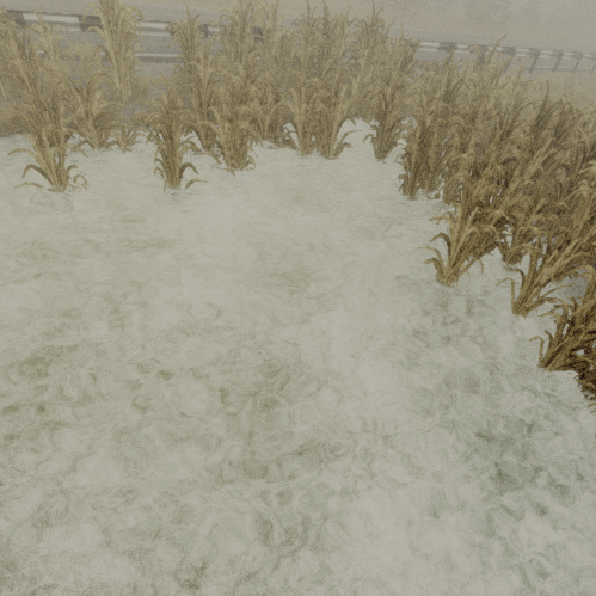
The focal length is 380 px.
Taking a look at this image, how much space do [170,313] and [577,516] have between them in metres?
5.02

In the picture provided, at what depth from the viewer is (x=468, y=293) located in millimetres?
5633

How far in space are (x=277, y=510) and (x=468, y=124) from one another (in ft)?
24.0

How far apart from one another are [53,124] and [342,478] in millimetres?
6853

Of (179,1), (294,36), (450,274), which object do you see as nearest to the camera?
(450,274)

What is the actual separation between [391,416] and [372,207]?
180 inches

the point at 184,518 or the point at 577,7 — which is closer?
the point at 184,518

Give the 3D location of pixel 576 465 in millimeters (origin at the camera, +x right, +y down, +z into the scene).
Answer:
(2887, 1741, 3695)

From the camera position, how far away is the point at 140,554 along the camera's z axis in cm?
313

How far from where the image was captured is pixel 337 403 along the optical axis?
4.23m

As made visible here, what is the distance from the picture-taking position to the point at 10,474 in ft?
11.5

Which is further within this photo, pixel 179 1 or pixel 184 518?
pixel 179 1

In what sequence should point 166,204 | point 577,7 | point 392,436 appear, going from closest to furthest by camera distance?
point 392,436
point 166,204
point 577,7

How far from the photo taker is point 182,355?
15.3 ft

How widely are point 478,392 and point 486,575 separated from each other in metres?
1.89

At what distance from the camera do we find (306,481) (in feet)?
11.8

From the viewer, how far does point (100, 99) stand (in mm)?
7457

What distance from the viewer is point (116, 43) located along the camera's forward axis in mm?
7530

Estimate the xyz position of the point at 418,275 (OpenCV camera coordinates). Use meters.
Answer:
(1.92, -0.34, 5.94)

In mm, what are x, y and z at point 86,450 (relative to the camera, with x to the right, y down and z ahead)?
(-2003, 1474, 3721)

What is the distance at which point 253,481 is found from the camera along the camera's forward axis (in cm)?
360

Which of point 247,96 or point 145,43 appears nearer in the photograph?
point 247,96

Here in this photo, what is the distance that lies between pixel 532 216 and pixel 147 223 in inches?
234
